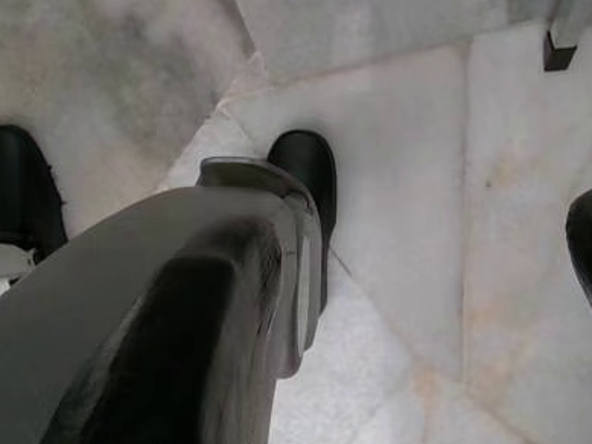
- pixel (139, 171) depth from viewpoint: 0.622 metres
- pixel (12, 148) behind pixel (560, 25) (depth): 0.091 metres
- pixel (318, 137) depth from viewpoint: 0.588 metres
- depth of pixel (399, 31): 0.571 metres
